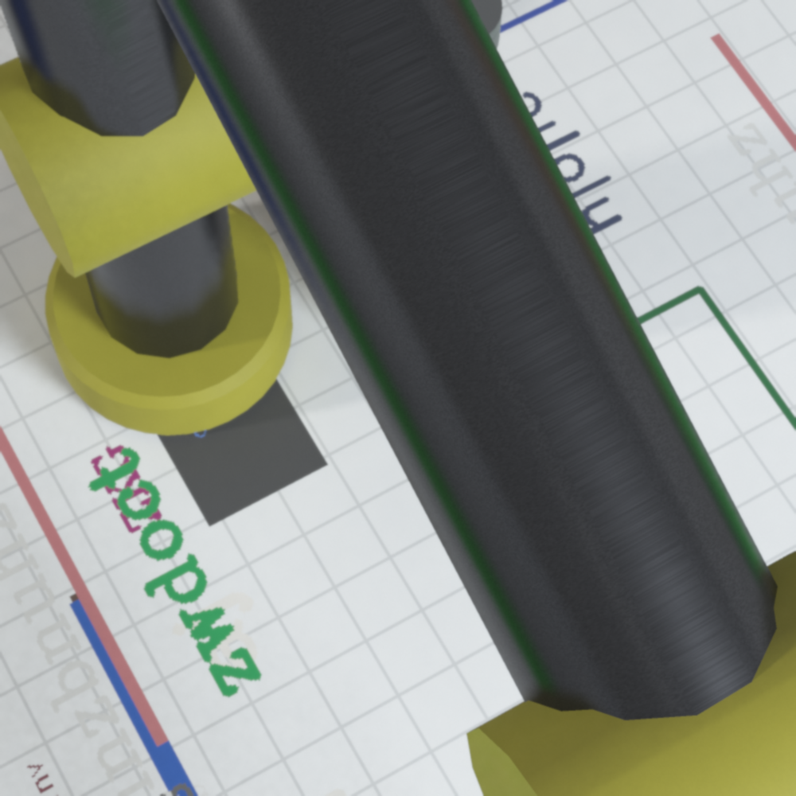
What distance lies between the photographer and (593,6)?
0.934 metres

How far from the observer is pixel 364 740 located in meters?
0.793

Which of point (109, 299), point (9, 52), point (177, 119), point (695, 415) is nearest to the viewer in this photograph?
point (177, 119)

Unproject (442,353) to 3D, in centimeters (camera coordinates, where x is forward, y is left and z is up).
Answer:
(40.1, -0.9, 0.9)

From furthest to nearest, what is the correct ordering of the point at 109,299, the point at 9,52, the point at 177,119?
the point at 9,52
the point at 109,299
the point at 177,119

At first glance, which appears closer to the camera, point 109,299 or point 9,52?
point 109,299

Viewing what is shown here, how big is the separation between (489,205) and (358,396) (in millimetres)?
454

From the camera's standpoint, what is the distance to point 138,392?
2.670 feet

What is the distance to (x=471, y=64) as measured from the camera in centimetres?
40.8

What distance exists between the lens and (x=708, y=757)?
39.5cm

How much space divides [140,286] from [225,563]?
0.128m

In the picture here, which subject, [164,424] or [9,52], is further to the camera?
[9,52]

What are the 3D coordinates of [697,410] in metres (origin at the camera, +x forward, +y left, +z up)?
(0.852, -0.127, -0.005)

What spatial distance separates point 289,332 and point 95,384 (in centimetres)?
8.5

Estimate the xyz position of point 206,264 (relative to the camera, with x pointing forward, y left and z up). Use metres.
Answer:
(0.767, 0.073, 0.051)

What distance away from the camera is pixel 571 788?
39.4cm

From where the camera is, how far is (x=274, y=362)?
836 millimetres

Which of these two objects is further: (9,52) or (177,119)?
(9,52)

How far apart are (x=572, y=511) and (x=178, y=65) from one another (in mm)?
318

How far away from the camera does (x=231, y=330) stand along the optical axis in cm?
82.6

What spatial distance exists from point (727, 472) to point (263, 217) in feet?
0.759

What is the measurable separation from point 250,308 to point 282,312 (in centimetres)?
1.3

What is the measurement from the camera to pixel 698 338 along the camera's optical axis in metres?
0.865
